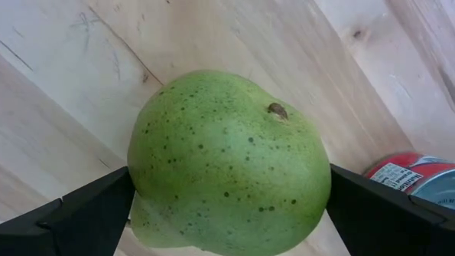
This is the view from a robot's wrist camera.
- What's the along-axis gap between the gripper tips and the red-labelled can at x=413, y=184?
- Approx. 0.02 meters.
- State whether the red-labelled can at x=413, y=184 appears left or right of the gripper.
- Right.
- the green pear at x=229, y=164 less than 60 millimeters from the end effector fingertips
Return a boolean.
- True
